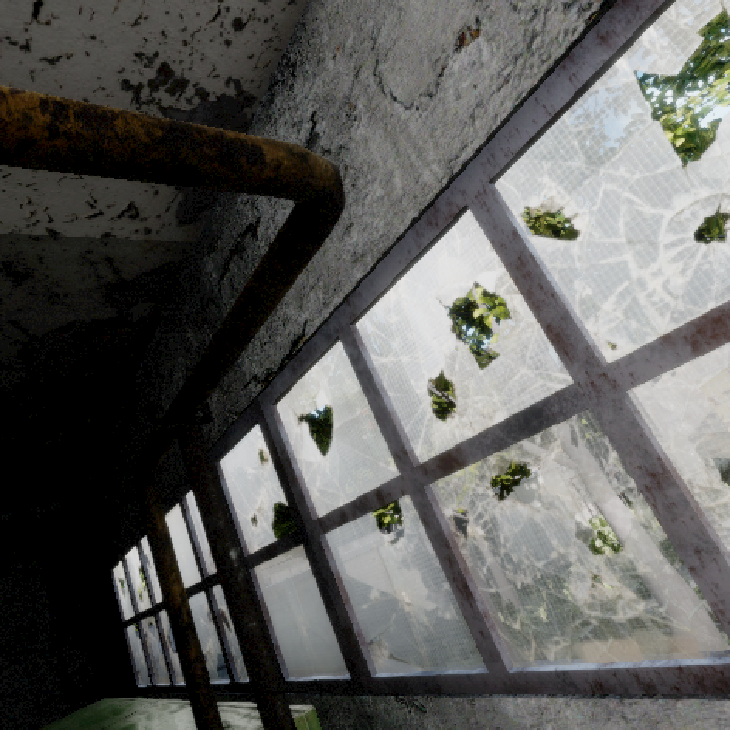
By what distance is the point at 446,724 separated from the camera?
307cm

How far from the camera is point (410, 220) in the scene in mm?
2875

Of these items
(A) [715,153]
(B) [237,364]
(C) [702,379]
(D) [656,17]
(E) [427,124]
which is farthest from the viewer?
(C) [702,379]

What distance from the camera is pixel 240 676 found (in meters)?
5.57

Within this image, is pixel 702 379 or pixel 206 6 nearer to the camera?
pixel 206 6

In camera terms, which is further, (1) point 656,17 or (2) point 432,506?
(2) point 432,506

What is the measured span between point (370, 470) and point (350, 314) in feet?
53.9

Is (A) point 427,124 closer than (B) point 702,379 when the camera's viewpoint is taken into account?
Yes

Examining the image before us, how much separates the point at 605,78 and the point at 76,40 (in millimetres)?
2932

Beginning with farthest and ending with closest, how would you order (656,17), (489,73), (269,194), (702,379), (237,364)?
(702,379) → (237,364) → (489,73) → (656,17) → (269,194)

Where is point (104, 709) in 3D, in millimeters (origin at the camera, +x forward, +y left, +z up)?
(5300, 2985, -3933)

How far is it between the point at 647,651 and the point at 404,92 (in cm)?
1072

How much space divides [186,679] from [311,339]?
2.30m

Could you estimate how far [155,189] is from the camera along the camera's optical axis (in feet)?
13.5

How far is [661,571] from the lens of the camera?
7.86 m

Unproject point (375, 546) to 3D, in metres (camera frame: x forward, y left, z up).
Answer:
(14.90, -0.23, -5.49)

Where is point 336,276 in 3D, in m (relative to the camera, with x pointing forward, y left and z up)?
(3.40, 0.21, 0.61)

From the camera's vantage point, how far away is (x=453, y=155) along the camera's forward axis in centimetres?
262

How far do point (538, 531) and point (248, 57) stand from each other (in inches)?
774

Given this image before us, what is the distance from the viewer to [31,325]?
4962 mm

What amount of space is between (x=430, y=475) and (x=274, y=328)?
5.96 ft

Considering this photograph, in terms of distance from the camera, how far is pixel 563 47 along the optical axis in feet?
7.17

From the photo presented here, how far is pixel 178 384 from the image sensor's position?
18.8ft
